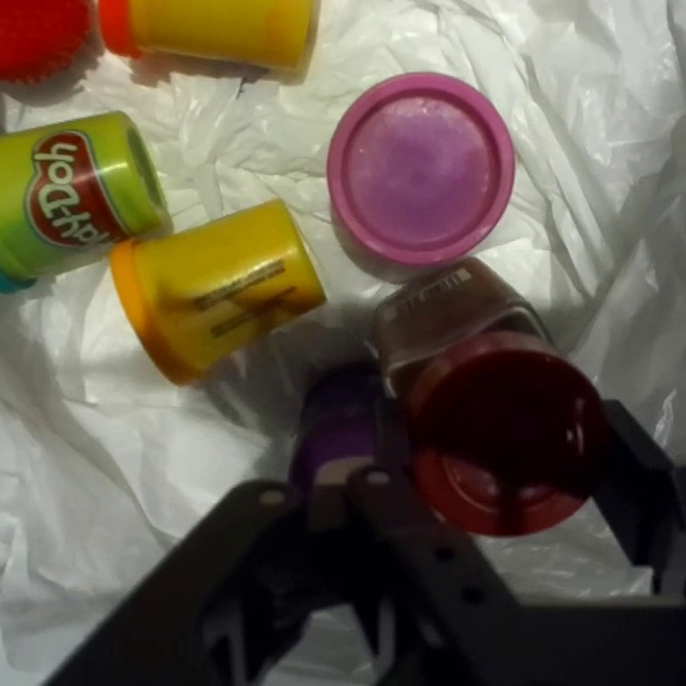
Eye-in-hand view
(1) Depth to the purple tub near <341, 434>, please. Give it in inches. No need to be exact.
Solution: The depth is 8 in.
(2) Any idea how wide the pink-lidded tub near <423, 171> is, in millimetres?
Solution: Approximately 51 mm.
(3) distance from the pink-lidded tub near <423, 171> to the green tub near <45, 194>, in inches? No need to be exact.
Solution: Somewhere around 4 in.
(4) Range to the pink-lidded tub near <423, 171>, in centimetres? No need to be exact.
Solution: 19 cm, roughly.
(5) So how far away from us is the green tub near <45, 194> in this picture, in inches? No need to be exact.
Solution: Close to 8 in.
